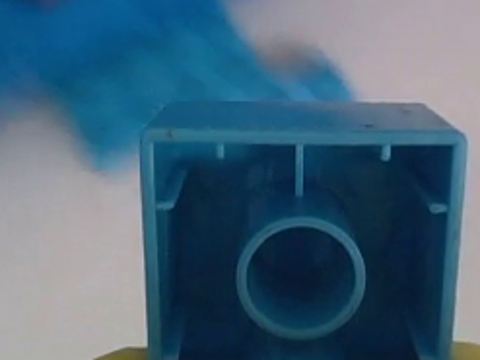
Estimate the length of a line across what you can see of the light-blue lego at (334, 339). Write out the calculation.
True span ≈ 3.0 cm
Edges: (150, 339), (449, 339)
Span in pixels = 449 − 150 = 299 px
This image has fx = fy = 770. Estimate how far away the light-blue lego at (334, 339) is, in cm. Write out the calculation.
Depth = focal length × true span ÷ span in pixels = 770 × 3.0 ÷ 299 = 7.7 cm
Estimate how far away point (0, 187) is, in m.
0.251
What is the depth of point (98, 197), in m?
0.253
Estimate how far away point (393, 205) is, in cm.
8.4
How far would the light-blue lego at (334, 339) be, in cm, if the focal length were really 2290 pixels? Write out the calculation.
Depth = focal length × true span ÷ span in pixels = 2290 × 3.0 ÷ 299 = 23.0 cm
